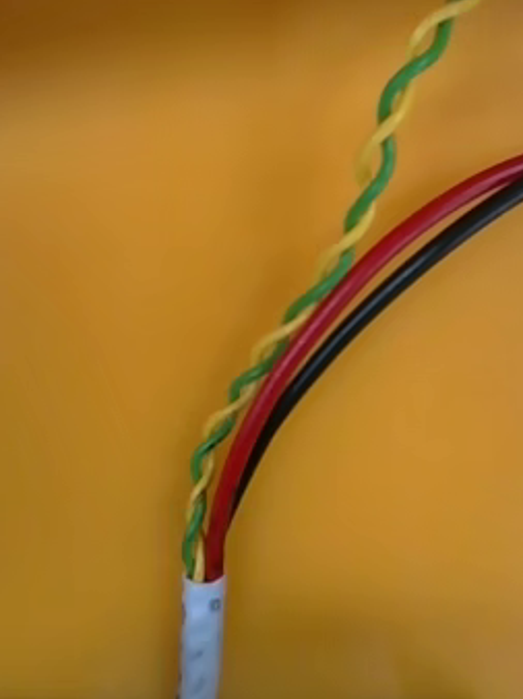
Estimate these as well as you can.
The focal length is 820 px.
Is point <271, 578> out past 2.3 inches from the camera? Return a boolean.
True

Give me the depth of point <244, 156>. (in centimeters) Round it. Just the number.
8

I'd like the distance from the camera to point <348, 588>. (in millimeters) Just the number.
93

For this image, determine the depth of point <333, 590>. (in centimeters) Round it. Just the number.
9

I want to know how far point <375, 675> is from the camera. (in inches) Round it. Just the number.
4

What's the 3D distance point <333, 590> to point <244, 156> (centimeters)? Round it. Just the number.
5

